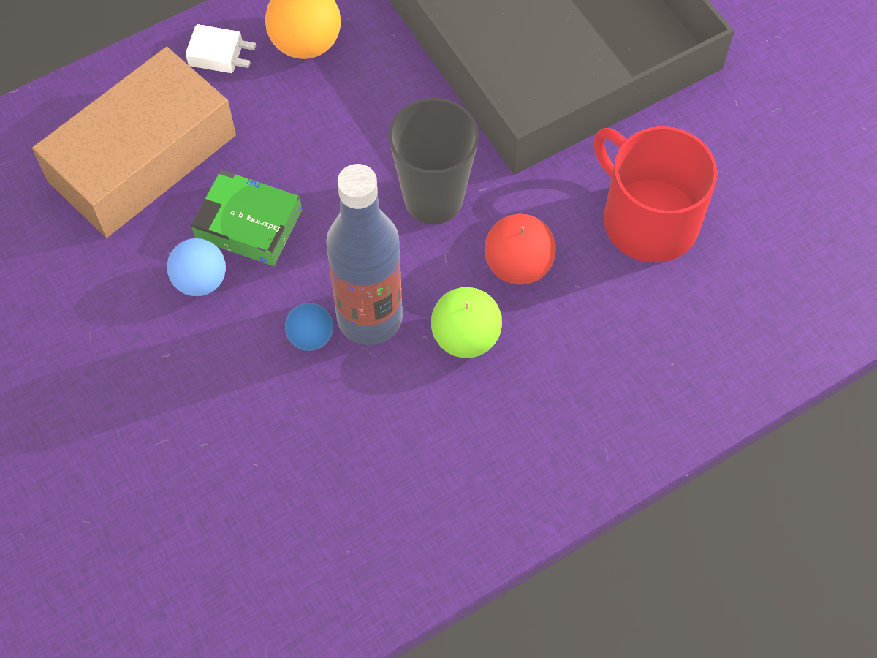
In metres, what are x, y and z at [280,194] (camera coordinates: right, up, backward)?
(-0.147, 0.124, -1.297)

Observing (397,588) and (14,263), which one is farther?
(14,263)

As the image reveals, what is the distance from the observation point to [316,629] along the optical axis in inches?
45.19

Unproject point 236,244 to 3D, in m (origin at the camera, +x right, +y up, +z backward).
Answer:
(-0.186, 0.078, -1.284)

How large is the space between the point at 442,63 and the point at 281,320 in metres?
0.31

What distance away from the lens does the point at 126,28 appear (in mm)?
2426

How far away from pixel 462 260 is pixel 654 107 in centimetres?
25.6

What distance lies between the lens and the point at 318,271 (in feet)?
4.24

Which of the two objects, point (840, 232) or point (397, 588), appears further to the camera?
point (840, 232)

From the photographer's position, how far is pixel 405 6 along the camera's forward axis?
139.1cm

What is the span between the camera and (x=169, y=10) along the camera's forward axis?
2.44 metres

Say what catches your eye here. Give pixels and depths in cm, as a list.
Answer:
- box (247,217): 128.6 cm
- ball (308,327): 122.3 cm

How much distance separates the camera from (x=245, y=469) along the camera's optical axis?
120.9 centimetres

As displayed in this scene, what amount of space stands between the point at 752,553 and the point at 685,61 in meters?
0.92

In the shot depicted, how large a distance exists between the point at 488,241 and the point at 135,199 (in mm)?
332

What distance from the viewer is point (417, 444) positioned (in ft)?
4.00

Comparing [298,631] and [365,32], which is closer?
[298,631]

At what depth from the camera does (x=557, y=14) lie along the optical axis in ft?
4.66
